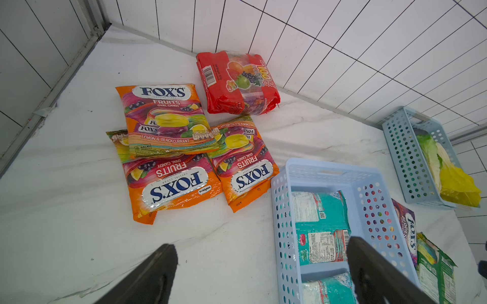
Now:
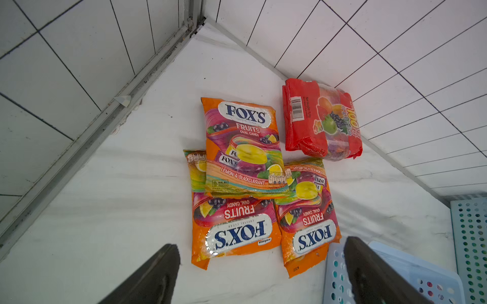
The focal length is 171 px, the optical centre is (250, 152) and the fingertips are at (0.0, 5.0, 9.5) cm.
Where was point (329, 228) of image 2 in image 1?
[265, 166]
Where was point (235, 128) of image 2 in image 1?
[151, 104]
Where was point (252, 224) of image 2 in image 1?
[186, 176]
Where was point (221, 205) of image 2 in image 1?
[151, 167]
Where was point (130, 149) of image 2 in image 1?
[53, 146]
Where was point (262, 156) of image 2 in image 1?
[183, 120]
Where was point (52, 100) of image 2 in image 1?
out of view
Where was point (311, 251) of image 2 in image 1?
[253, 188]
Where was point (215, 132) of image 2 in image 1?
[132, 110]
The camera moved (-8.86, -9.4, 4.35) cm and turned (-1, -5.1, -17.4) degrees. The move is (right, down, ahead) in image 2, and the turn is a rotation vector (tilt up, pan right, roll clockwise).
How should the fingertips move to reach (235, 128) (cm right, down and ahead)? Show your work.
Match in image 1: (151, 104)
Lens distortion: small
Corrected for the turn = (151, 104) rotated by (1, 5.1, 17.4) degrees = (188, 79)
Shift in y = 79 − 128 = -49 px
Pixels from centre = 79 − 152 = -73 px
Depth = (focal length × move down − pixels from centre × move ahead) ÷ shift = (171 × (-9.4) − (-73) × 4.35) ÷ (-49) = (-1607.4 − (-317.55)) ÷ (-49) = -1289.85 ÷ (-49) = 26.3 cm
Right of the camera ≈ -2.4 cm
Down from the camera ≈ -3.4 cm
From the fingertips = (right, down, depth) − fingertips = (-2.4, -3.4, 26.3) − (0.0, 5.0, 9.5) = (-2.4, -8.4, 16.8) cm
Would the fingertips close on that exact spot? no
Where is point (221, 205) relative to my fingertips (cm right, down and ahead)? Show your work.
Match in image 1: (151, 167)
Lens distortion: small
Corrected for the turn = (151, 167) rotated by (1, 5.1, 17.4) degrees = (171, 137)
Shift in y = 137 − 205 = -68 px
Pixels from centre = 137 − 152 = -15 px
Depth = (focal length × move down − pixels from centre × move ahead) ÷ shift = (171 × (-9.4) − (-15) × 4.35) ÷ (-68) = (-1607.4 − (-65.25)) ÷ (-68) = -1542.15 ÷ (-68) = 22.7 cm
Right of the camera ≈ -3.9 cm
Down from the camera ≈ 6.6 cm
From the fingertips = (right, down, depth) − fingertips = (-3.9, 6.6, 22.7) − (0.0, 5.0, 9.5) = (-3.9, 1.6, 13.2) cm
Would the fingertips close on that exact spot? no
